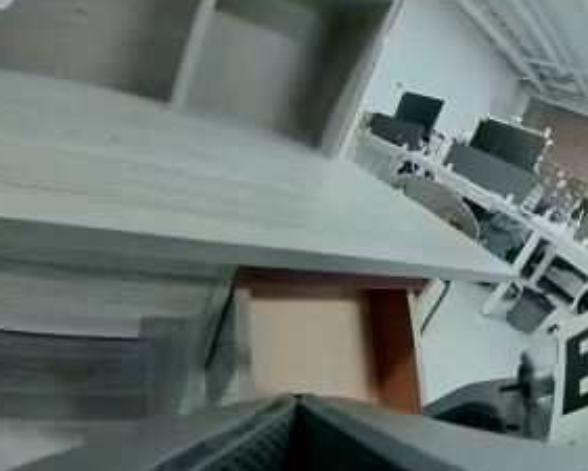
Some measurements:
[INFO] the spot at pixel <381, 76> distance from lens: 136.4 inches
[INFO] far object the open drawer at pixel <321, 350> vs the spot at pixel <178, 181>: the open drawer at pixel <321, 350>
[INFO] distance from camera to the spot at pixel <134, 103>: 14.2 inches
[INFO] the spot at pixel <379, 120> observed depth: 132.1 inches
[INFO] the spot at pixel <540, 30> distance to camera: 105.9 inches
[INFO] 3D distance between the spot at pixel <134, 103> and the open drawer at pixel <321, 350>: 14.5 inches
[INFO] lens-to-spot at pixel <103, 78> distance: 16.4 inches
